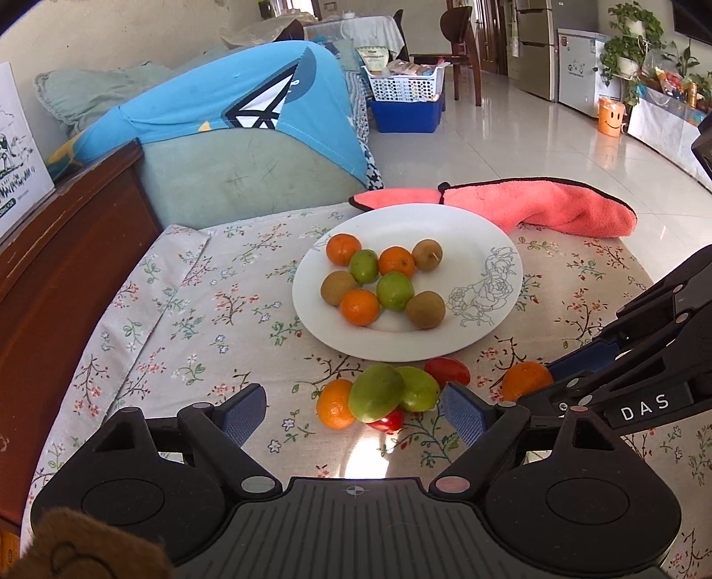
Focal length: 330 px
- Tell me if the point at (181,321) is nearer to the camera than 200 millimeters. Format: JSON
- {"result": false}
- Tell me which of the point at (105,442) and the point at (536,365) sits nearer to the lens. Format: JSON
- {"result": "point at (105,442)"}
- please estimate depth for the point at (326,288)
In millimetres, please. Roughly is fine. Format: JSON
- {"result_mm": 273}
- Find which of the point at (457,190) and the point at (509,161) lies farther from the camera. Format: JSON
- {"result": "point at (509,161)"}
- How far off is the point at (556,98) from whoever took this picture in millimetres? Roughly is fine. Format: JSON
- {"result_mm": 2151}
